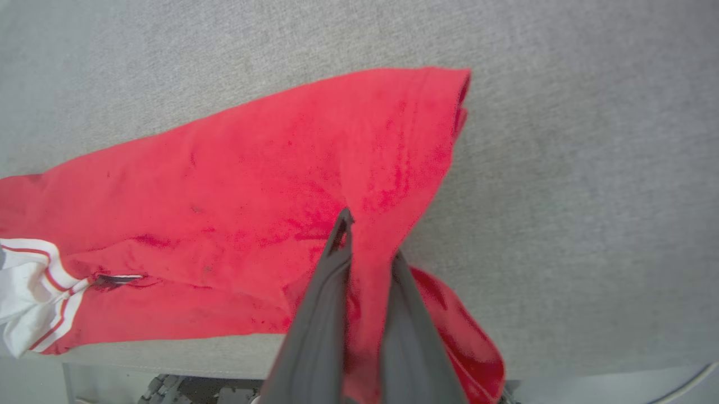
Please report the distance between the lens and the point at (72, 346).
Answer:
Looks like 24.2 centimetres.
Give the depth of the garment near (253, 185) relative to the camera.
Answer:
Roughly 16.0 centimetres from the viewpoint.
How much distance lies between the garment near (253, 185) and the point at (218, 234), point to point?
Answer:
Roughly 4.3 centimetres in a straight line.
